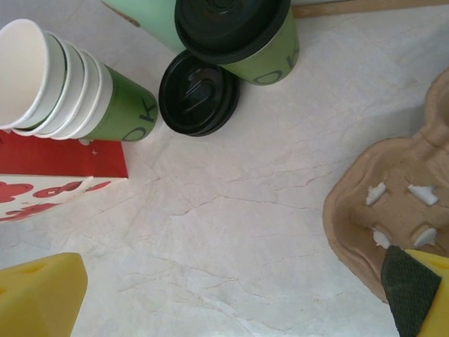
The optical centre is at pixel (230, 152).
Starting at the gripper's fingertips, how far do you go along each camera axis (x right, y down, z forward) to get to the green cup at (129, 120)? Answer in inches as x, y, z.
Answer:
[-4.1, -2.7, 8.5]
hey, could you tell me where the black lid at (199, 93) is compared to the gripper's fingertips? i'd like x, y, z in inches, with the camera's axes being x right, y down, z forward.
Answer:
[-1.4, -3.8, 9.0]
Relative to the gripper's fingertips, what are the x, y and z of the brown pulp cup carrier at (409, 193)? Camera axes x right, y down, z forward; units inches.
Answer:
[5.8, 0.0, 6.2]
